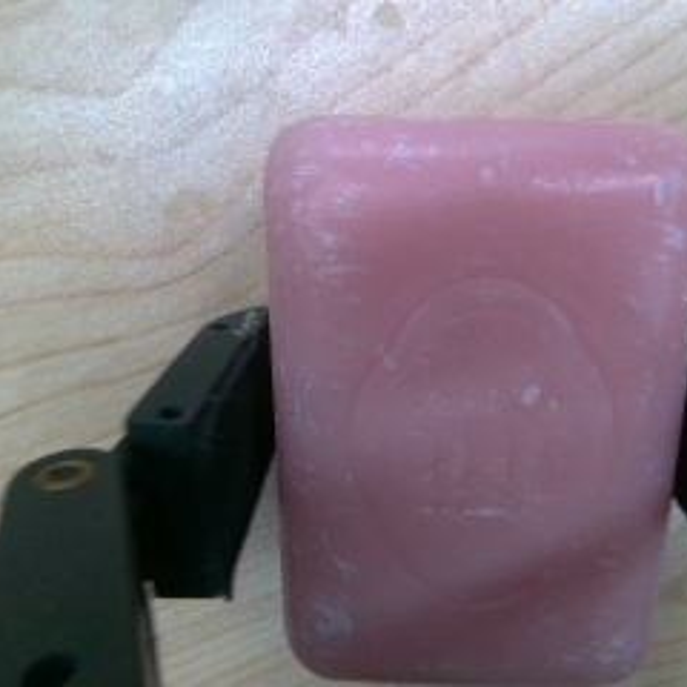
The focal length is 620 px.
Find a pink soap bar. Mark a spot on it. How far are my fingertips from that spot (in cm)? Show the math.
Where the fingertips would meet: at (451, 379), depth ≈ 11.2 cm
Pink soap bar: at (485, 247), depth ≈ 6.6 cm
Forward = object depth − fingertip depth = 6.6 − 11.2 = -4.6 cm
Right of the fingertips ≈ -0.1 cm
Down from the fingertips ≈ -1.7 cm
Straight-line distance = √(forward² + right² + down²) = √((-4.6)² + (-0.1)² + (-1.7)²) = 4.9 cm
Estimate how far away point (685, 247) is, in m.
0.067
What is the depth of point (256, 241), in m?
0.098
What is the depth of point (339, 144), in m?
0.066
